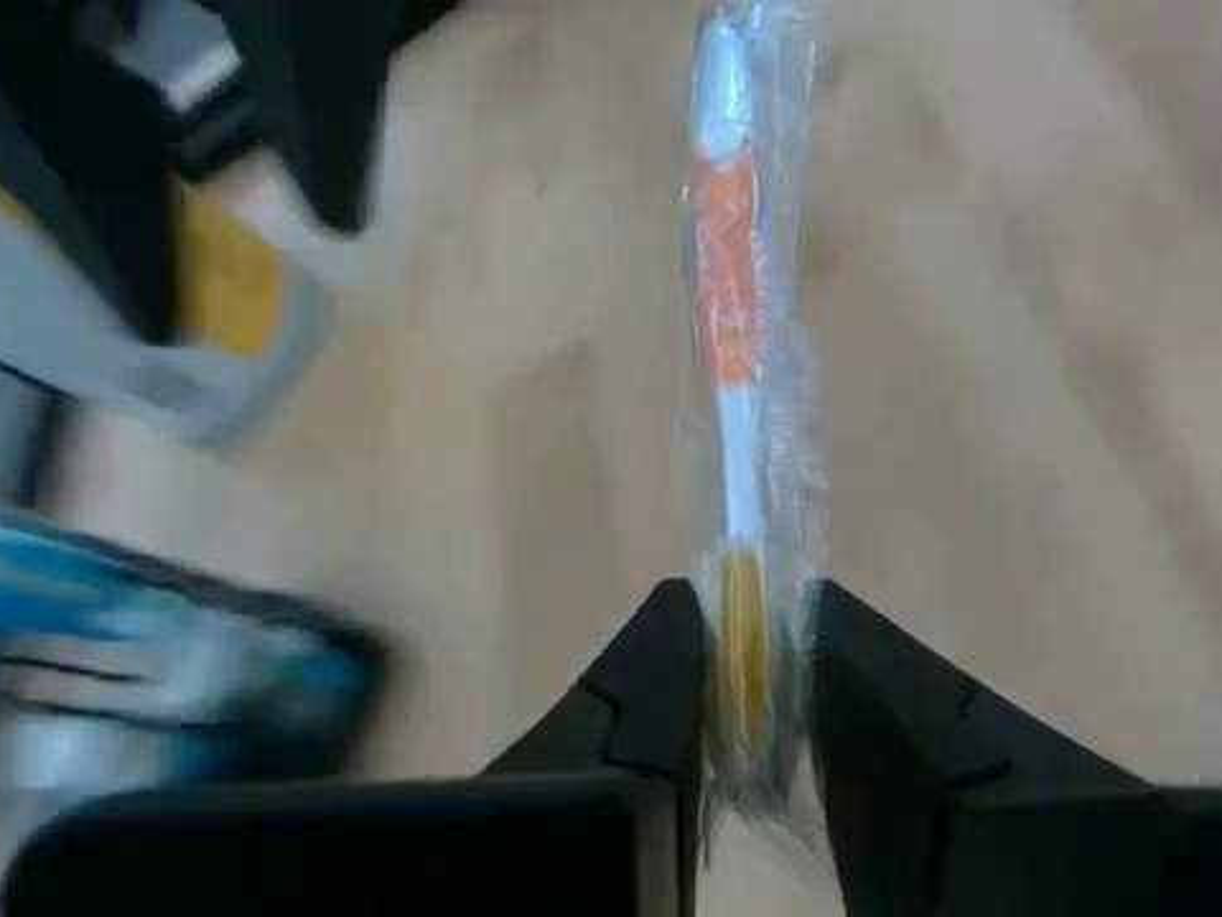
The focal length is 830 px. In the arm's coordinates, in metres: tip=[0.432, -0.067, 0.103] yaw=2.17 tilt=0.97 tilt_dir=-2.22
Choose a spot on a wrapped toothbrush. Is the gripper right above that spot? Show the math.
Wrapped toothbrush: pixel (739, 612)
Where the gripper would land: (918, 766)
Error right in the image ≈ 0.002 m
Error up in the image ≈ -0.005 m, after correcting for the viewing angle (in raw pixels, the point is above the landing spot)
Image right, in the arm's axes = (cos(yaw), sin(yaw)) = (cos(2.17), sin(2.17)) = (-0.564, 0.826)
Image up, in the arm's axes = (-sin(yaw), cos(yaw)) = (-0.826, -0.564)
Move = error right × image right + error up × image up = 0.002 × (-0.564, 0.826) + (-0.005) × (-0.826, -0.564) = (0.003, 0.004) m
New position = tip + move = (0.432, -0.067) + (0.003, 0.004) = (0.435, -0.063) m
Length of the move = √(0.003² + 0.004²) = 0.005 m
Lined up (within 0.02 m)? 0.005 < 0.02, so yes
